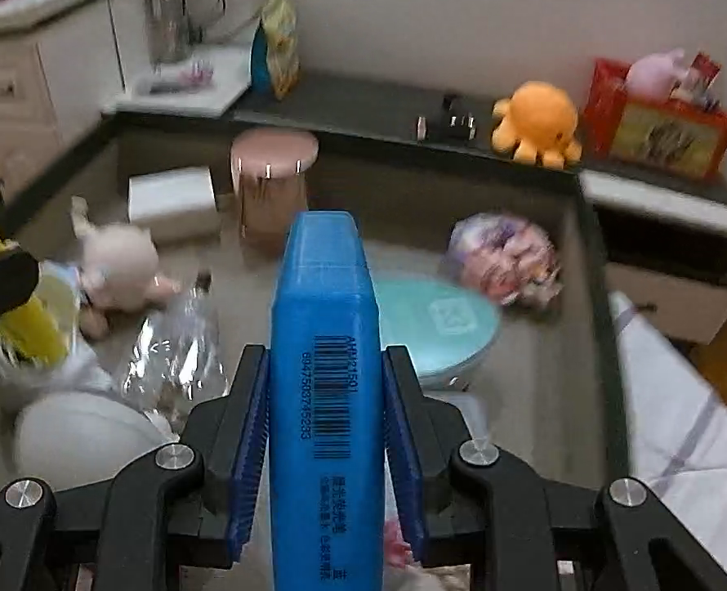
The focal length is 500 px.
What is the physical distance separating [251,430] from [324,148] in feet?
0.685

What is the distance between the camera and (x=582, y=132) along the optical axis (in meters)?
1.046

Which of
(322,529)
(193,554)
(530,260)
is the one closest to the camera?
(193,554)

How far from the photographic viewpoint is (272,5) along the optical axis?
1002 millimetres

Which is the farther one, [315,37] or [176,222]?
[315,37]

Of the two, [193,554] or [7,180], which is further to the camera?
[7,180]

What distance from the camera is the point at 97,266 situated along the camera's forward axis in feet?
0.664

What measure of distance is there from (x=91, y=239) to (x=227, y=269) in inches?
2.87

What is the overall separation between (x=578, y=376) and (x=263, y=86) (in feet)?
3.444

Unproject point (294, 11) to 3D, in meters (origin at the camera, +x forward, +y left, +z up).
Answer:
(1.095, 0.162, 0.699)

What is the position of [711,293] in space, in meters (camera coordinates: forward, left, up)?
(0.942, -0.786, -0.022)

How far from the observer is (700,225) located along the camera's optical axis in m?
0.854

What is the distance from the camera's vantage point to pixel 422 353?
0.186 m

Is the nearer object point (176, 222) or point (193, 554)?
point (193, 554)

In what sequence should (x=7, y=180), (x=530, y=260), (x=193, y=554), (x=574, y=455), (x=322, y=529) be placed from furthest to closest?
(x=7, y=180) → (x=530, y=260) → (x=574, y=455) → (x=322, y=529) → (x=193, y=554)

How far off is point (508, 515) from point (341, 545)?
0.040 meters

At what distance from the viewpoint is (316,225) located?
0.138 meters

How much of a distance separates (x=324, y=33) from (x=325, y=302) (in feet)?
3.969

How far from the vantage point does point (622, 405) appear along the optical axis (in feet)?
0.496

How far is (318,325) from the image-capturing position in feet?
0.356

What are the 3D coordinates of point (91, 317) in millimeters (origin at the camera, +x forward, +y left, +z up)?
(209, 124, -13)

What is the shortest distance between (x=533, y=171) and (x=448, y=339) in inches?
4.75

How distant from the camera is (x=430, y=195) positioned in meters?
0.273
